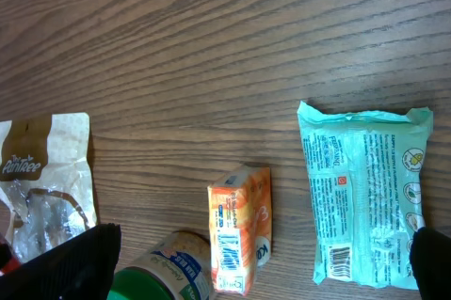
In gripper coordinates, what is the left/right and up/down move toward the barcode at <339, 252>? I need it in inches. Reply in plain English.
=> The sideways and vertical offset from the gripper's axis to the barcode at <339, 252> is 1.8 inches right and 3.3 inches down.
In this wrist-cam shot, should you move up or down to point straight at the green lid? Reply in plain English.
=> In the camera picture, the jaws need to travel toward the green lid by going down.
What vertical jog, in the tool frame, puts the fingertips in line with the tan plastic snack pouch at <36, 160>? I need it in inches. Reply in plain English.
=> The gripper's vertical error to the tan plastic snack pouch at <36, 160>, expressed in its own frame, is 3.1 inches down.
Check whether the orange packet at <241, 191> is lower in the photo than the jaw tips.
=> No.
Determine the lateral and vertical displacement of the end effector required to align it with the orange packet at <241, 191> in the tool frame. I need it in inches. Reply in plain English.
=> The alignment correction needed for the orange packet at <241, 191> in the tool frame is 0.6 inches left and 1.6 inches down.
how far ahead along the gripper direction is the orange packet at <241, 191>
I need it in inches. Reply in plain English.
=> The gripper's remaining advance to be level with the orange packet is 3.2 inches.
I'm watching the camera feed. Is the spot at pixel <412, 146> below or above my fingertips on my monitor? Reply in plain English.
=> The spot at pixel <412, 146> appears above the fingertips in the photo.
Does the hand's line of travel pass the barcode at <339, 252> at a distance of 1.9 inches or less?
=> no
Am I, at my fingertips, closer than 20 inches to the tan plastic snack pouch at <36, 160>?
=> yes
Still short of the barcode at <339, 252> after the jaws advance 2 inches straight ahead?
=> yes
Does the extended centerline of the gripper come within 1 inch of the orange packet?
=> no
